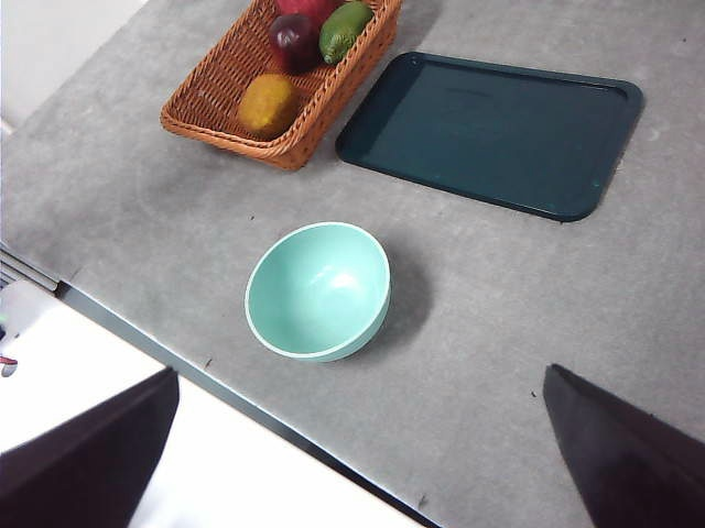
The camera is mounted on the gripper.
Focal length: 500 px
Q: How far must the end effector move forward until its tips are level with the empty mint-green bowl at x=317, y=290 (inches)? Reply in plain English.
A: The empty mint-green bowl at x=317, y=290 lies ahead of the gripper tips, along the gripper axis, by 11.7 in.
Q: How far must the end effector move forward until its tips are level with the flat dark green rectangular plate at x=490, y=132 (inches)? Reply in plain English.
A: The flat dark green rectangular plate at x=490, y=132 lies ahead of the gripper tips, along the gripper axis, by 15.4 in.
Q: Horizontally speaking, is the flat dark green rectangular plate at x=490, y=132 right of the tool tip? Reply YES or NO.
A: YES.
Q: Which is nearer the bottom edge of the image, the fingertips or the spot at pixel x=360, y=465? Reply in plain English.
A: The spot at pixel x=360, y=465 is nearer the bottom of the image than the fingertips.
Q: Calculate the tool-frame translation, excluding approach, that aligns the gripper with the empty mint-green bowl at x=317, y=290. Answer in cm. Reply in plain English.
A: In the gripper frame, pointing the fingers straight at the empty mint-green bowl at x=317, y=290 calls for a shift of 3.9 cm left and 11.1 cm down.
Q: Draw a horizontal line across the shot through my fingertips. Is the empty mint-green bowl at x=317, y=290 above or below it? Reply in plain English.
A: The empty mint-green bowl at x=317, y=290 appears above the fingertips in the shot.
